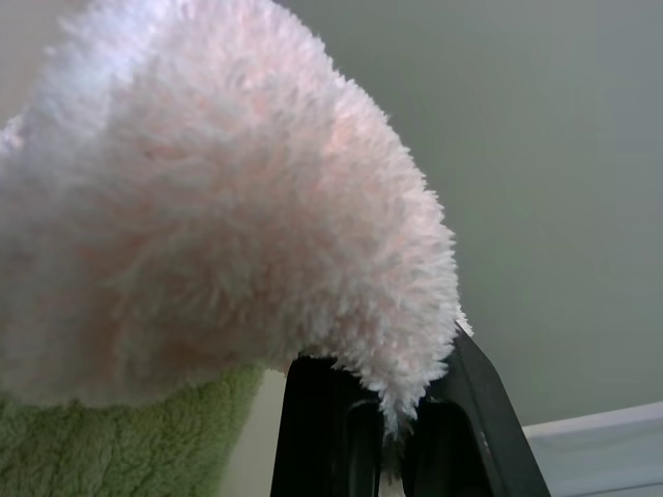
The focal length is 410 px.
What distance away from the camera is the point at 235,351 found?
6.5cm

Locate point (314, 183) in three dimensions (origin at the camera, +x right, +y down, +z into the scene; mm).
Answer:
(-2, -10, 59)

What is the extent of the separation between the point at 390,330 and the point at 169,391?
3.8cm

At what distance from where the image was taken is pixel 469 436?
6.2 centimetres

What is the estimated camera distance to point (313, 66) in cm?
6.3

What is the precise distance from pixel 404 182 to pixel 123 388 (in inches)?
2.20

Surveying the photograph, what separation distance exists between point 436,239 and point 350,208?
0.051 feet

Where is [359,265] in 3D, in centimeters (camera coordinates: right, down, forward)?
(0.4, 0.2, 6.0)

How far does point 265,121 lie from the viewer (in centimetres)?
5.8

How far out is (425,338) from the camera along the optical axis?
0.203 feet

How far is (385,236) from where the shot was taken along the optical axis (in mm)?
61

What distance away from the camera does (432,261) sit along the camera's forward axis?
6.4 centimetres

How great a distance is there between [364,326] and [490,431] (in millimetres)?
23

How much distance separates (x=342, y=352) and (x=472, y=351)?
21mm

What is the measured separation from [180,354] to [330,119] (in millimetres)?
44

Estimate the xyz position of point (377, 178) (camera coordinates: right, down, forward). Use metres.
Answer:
(0.007, -0.011, 0.061)

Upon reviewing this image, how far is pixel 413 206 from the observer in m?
0.06

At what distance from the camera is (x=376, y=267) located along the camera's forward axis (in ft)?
0.20
